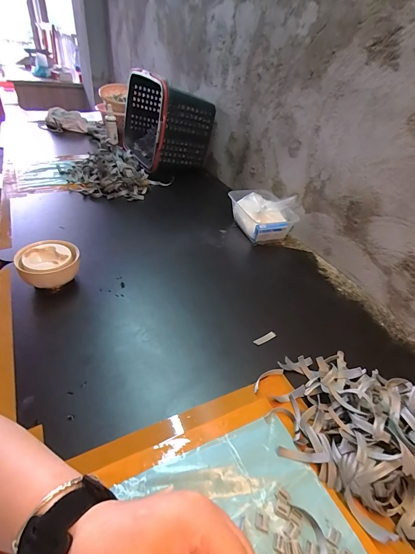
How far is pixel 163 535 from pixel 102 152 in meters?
0.978

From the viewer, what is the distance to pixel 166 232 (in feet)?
2.235

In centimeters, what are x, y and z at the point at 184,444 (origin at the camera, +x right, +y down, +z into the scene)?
(-2.4, 17.7, 31.6)

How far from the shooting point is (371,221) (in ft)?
1.737

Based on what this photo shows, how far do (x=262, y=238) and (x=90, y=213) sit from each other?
0.420 meters

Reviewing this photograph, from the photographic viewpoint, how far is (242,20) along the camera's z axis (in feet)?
2.402

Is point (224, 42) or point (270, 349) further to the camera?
point (224, 42)

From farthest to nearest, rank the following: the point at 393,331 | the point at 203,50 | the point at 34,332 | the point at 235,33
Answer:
the point at 203,50 > the point at 235,33 > the point at 393,331 > the point at 34,332

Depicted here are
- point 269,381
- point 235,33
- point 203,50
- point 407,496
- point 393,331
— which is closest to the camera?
point 407,496

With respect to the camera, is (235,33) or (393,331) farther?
(235,33)

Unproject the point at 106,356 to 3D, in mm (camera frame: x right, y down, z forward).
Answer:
(-132, 105, 393)

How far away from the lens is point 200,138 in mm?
968

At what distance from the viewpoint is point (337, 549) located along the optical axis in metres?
0.259

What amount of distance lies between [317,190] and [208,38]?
65.8cm

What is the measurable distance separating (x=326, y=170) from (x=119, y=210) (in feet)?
1.625

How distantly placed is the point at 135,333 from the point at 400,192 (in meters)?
0.461

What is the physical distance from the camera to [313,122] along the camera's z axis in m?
0.596

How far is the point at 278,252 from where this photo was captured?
25.58 inches

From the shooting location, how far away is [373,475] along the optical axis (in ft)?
0.925

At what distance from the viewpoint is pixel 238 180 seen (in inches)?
35.74

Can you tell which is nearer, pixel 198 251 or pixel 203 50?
pixel 198 251

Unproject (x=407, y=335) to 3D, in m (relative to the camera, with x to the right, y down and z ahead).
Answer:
(0.320, 0.094, 0.480)

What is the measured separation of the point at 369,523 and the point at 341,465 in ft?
0.157
